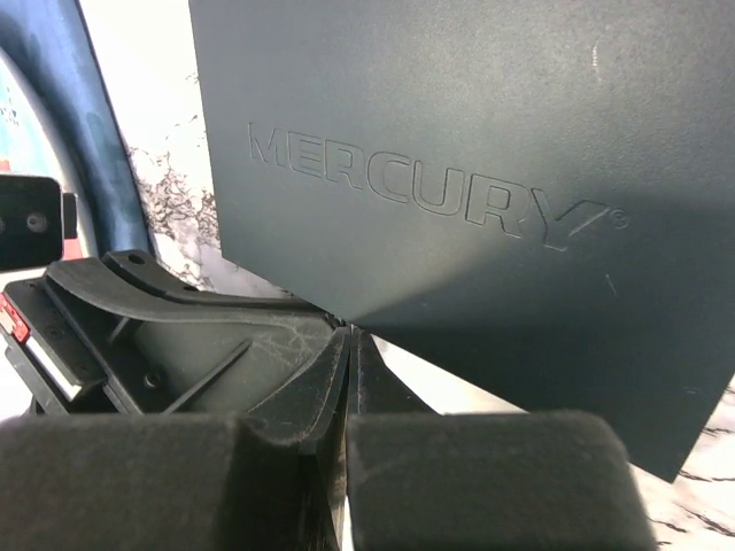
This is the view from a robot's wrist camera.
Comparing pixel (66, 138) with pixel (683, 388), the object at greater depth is pixel (66, 138).
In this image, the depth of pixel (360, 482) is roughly 31 mm.
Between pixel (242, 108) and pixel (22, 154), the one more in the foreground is pixel (242, 108).
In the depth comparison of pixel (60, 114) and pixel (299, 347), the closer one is pixel (299, 347).
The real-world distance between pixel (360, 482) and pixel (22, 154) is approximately 417 mm.
